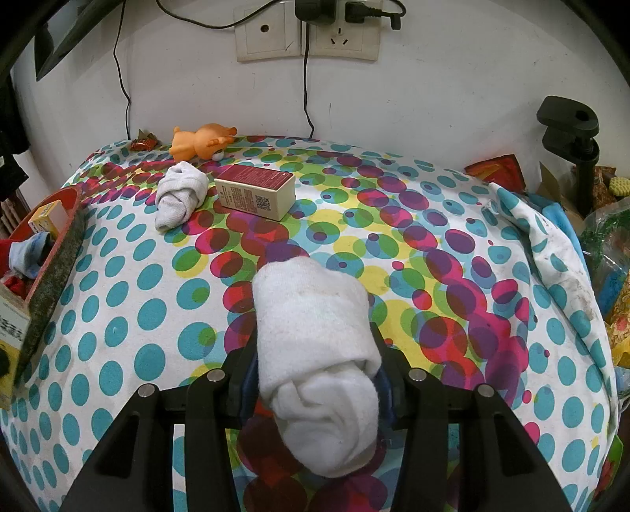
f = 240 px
Question: Seen from the camera, which is farther off, the spot at (112, 230) or the spot at (389, 160)? Answer in a sentence.
Answer: In terms of distance to the camera, between the spot at (112, 230) and the spot at (389, 160) the larger belongs to the spot at (389, 160).

Question: Seen from the camera, which is farther off, the spot at (250, 278) or the spot at (476, 144)? Answer in a sentence.
Answer: As for the spot at (250, 278) and the spot at (476, 144), the farther away is the spot at (476, 144).

Question: What depth does the camera see the spot at (380, 311) at? Answer in a sentence.
Answer: The spot at (380, 311) lies at roughly 4.8 inches from the camera.

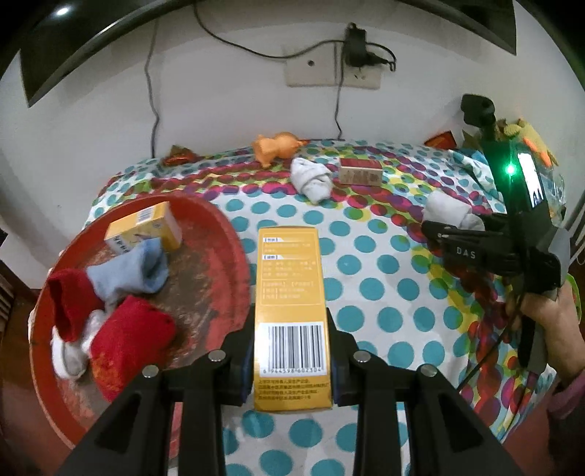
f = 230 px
Question: Seen from the camera, which is farther off, the spot at (276, 175) or the spot at (270, 225)? Answer in a sentence.
Answer: In terms of distance to the camera, between the spot at (276, 175) and the spot at (270, 225) the larger belongs to the spot at (276, 175).

Question: Seen from the camera, which is farther off, the spot at (421, 202) or the spot at (347, 94)? Answer in a sentence.
Answer: As for the spot at (421, 202) and the spot at (347, 94), the farther away is the spot at (347, 94).

Question: What depth does the camera see the spot at (215, 175) at? Answer in a sentence.
Answer: The spot at (215, 175) lies at roughly 12.4 inches from the camera.

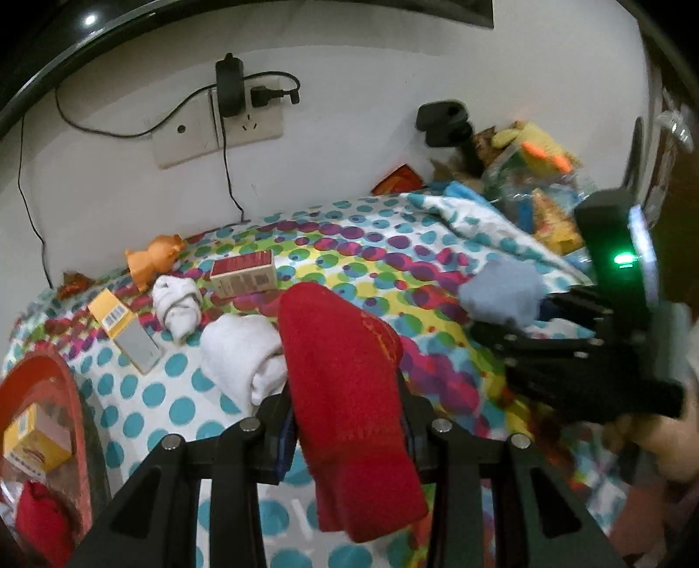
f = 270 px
Question: Seen from the camera, which is farther off, the spot at (136, 168) or the spot at (530, 227)? Answer in a sentence.
Answer: In terms of distance to the camera, between the spot at (136, 168) and the spot at (530, 227) the larger belongs to the spot at (530, 227).

Question: Seen from the camera, which is farther off, the spot at (305, 424) or the spot at (344, 111)? Answer in a sentence.
Answer: As for the spot at (305, 424) and the spot at (344, 111), the farther away is the spot at (344, 111).

Question: What depth does the camera see the spot at (205, 133) at? Answer in a sentence.
Answer: The spot at (205, 133) lies at roughly 9.6 inches from the camera.

